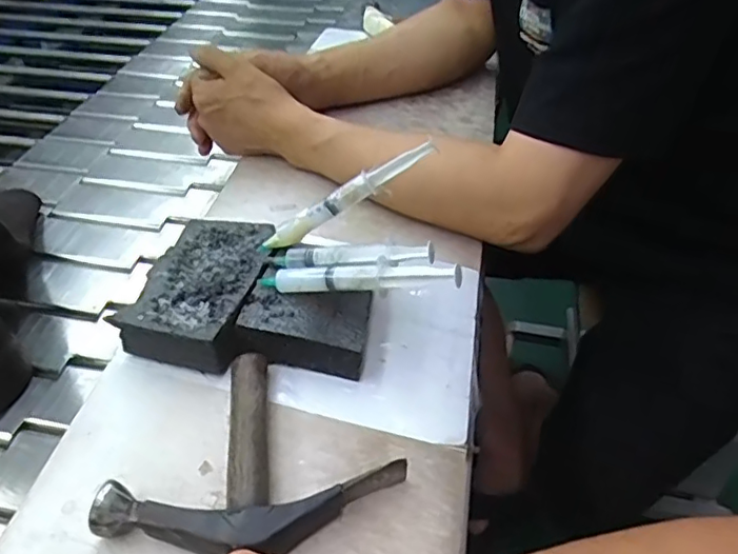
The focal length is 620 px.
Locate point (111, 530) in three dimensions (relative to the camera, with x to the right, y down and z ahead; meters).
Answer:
(-0.136, 0.134, 0.327)

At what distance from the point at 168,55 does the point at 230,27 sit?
0.15 m

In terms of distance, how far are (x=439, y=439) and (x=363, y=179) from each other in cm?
19.1

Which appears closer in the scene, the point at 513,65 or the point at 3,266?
the point at 3,266

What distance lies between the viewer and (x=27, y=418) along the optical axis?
1.506ft

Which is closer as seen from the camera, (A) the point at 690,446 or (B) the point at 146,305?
(B) the point at 146,305

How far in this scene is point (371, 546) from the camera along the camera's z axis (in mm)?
341

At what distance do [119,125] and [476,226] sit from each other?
51.9 cm

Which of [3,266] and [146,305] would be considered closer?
[146,305]

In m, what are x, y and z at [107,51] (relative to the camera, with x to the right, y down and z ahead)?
(-0.417, -0.361, 0.988)

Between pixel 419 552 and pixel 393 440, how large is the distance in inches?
2.78

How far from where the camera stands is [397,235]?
0.56 metres

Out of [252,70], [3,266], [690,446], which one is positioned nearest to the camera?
[3,266]

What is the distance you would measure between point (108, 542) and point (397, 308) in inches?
9.49

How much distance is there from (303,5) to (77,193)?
0.64 meters

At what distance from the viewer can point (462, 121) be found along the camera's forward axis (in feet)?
2.29

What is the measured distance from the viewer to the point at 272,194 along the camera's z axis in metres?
0.59

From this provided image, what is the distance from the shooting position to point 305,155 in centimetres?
58.5

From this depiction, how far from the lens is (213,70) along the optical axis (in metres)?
0.60

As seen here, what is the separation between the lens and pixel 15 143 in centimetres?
78.3

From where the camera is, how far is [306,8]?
1.12 metres

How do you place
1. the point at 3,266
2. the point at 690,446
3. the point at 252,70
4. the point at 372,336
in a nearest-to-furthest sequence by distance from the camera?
the point at 372,336, the point at 3,266, the point at 252,70, the point at 690,446

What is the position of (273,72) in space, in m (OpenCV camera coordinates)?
(-0.096, -0.205, 0.621)
